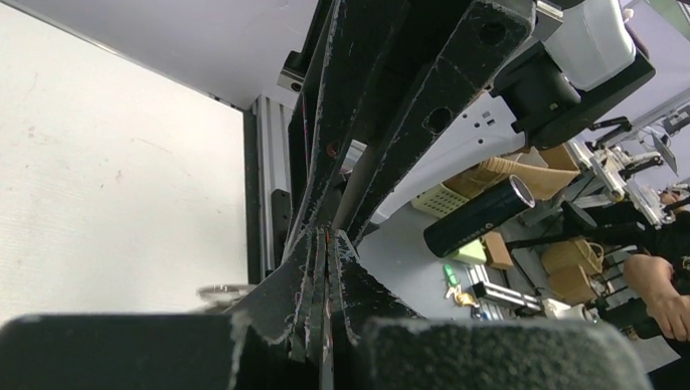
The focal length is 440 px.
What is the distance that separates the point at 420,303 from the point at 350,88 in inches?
25.95

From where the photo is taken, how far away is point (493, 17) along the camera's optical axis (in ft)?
0.437

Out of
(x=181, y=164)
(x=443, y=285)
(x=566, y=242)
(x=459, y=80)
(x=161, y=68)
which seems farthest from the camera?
(x=566, y=242)

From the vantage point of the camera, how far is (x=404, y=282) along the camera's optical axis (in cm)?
75.6

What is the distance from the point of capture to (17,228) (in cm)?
38.6

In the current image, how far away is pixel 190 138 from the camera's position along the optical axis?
59.6cm

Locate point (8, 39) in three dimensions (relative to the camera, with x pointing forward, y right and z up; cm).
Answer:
(48.1, -38.8, 17.9)

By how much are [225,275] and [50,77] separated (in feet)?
1.017

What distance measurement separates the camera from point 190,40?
644 millimetres

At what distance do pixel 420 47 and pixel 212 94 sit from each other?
63.8cm

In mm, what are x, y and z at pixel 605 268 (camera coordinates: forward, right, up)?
(3905, 2287, -650)

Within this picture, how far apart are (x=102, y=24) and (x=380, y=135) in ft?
1.936

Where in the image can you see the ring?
(221, 291)

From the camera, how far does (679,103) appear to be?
3.594 metres

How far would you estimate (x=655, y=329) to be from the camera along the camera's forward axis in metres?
0.922

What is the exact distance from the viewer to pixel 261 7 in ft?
2.088

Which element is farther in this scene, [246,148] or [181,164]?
[246,148]

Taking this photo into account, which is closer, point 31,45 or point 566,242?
point 31,45
